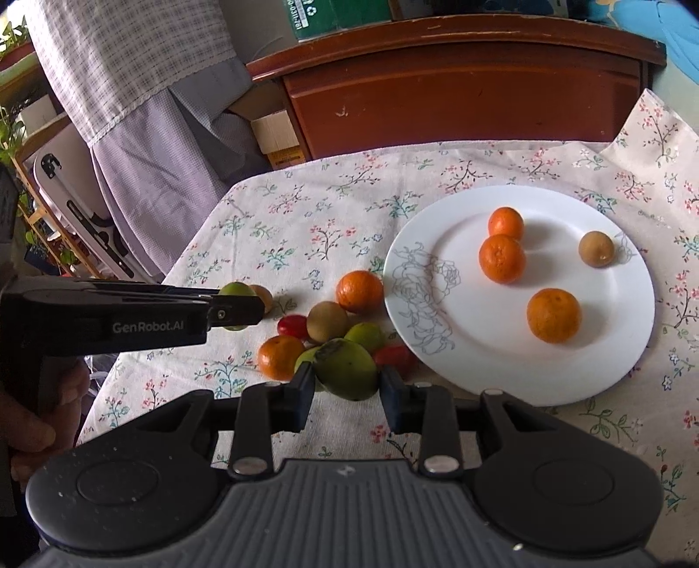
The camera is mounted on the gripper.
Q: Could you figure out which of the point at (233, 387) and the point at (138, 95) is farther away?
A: point at (138, 95)
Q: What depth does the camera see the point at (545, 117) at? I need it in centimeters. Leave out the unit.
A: 28.0
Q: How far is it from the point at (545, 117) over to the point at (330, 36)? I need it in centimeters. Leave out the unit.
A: 25.6
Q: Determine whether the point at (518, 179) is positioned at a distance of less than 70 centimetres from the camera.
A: yep
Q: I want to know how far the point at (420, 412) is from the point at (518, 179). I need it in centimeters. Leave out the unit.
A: 28.0
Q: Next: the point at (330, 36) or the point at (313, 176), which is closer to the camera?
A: point at (330, 36)
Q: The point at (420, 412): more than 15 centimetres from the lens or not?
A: nope
